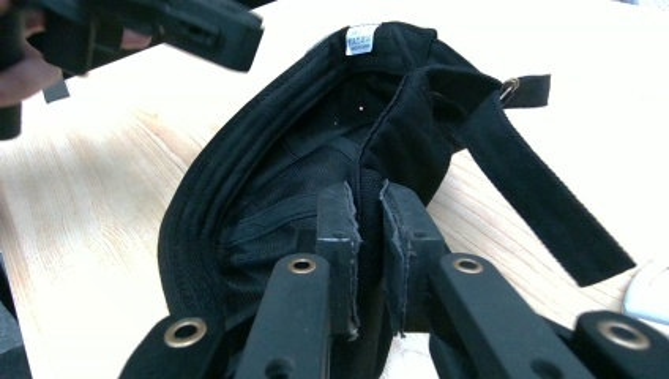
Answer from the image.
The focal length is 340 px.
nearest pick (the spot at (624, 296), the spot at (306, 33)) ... The spot at (624, 296).
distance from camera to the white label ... 20.2cm.
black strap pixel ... (529, 190)
